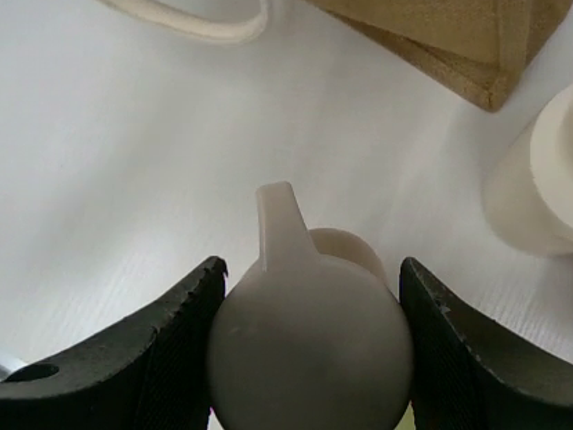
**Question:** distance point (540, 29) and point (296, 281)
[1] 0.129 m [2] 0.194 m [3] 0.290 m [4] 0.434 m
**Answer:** [3] 0.290 m

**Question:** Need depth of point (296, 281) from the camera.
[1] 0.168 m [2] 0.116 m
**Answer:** [2] 0.116 m

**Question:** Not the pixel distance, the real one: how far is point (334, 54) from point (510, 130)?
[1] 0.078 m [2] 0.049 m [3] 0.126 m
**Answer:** [3] 0.126 m

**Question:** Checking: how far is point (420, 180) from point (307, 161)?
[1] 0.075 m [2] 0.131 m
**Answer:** [1] 0.075 m

